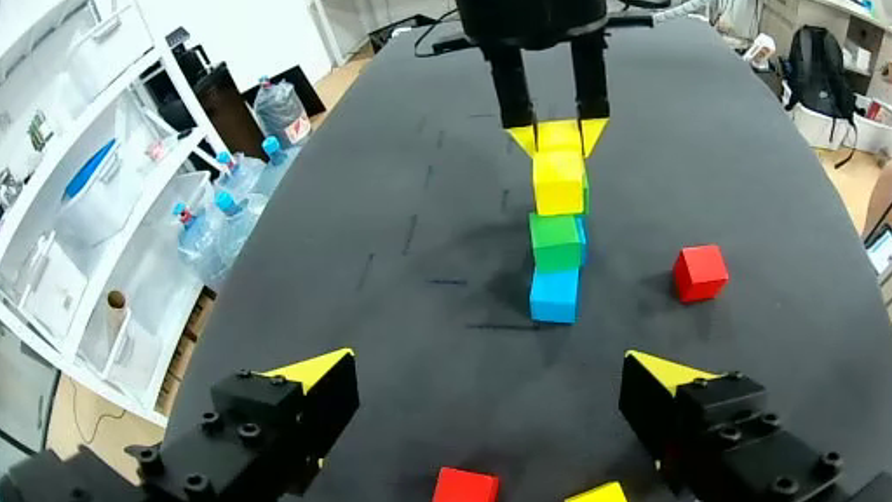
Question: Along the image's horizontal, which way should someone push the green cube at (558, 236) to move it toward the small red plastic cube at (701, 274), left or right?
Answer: right

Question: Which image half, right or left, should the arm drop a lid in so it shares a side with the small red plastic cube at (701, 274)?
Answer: right

